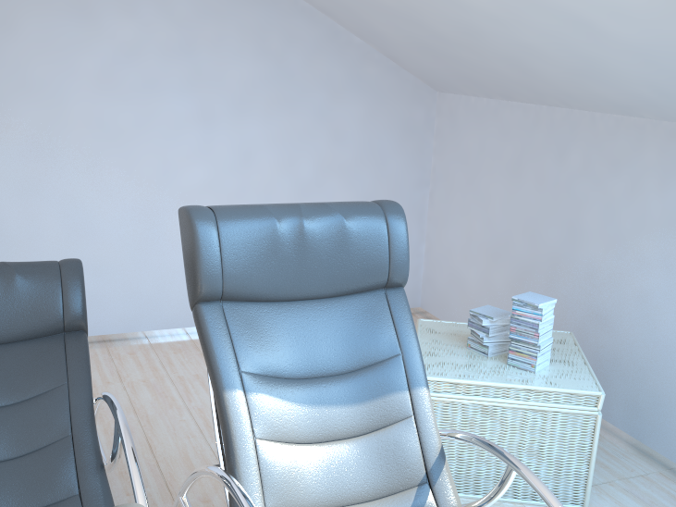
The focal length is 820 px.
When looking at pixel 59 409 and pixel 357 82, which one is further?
pixel 357 82

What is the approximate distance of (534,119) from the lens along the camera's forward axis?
4.43 meters

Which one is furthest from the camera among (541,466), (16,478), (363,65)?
(363,65)

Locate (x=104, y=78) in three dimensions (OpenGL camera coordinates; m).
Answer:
(-1.28, 0.96, -4.50)

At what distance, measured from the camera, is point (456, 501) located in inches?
96.5

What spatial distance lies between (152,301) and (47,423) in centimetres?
234

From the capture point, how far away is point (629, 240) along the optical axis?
12.5 ft

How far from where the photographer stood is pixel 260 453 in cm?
232

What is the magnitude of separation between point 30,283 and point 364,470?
4.42 ft

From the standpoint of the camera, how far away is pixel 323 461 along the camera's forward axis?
2.41 metres

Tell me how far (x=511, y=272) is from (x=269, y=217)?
2.46 meters

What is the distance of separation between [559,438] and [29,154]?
3092 millimetres

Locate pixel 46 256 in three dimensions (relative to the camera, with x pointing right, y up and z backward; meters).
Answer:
(-1.64, -0.02, -4.60)

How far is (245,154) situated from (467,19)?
1.75 m

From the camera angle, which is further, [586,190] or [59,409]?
[586,190]

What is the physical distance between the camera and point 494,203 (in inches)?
189

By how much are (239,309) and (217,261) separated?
17 centimetres

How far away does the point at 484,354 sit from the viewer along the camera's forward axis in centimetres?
349

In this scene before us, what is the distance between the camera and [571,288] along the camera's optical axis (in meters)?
4.22

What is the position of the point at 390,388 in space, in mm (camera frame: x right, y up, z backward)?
(164, -419, -2547)

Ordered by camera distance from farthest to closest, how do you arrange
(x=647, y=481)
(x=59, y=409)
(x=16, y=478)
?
(x=647, y=481) → (x=59, y=409) → (x=16, y=478)

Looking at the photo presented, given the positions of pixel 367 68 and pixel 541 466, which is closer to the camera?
pixel 541 466

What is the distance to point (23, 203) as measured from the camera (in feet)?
14.7
